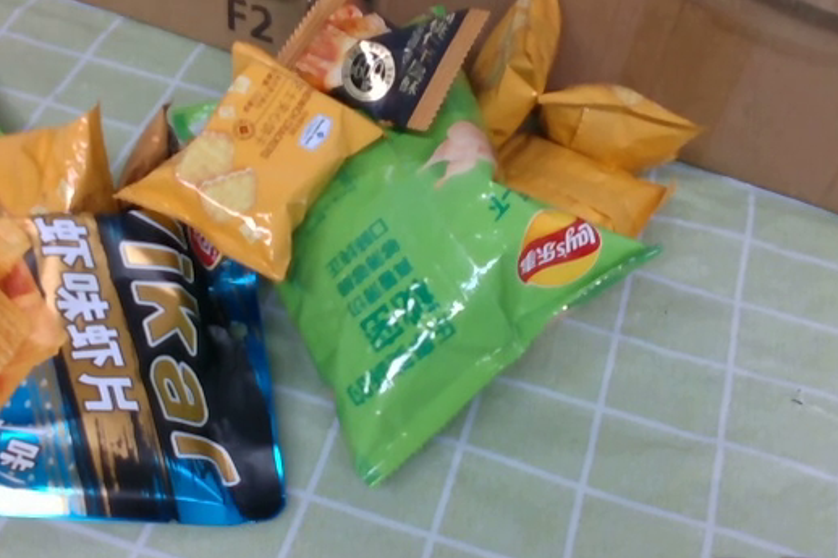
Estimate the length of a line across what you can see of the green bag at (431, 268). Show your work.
Real size ≈ 10.0 cm
Edge pixels: (345, 165), (511, 364)
Size in the image = √((511 - 345)² + (364 - 165)²) = 259 px
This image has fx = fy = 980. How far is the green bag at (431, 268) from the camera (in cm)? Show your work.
Depth = focal length · real size / size in the image = 980 · 10.0 / 259 = 37.8 cm
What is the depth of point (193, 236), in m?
0.386
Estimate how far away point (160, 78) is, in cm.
50.1
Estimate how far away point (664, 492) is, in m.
0.378
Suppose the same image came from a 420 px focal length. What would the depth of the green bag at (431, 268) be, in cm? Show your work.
Depth = focal length · real size / size in the image = 420 · 10.0 / 259 = 16.2 cm
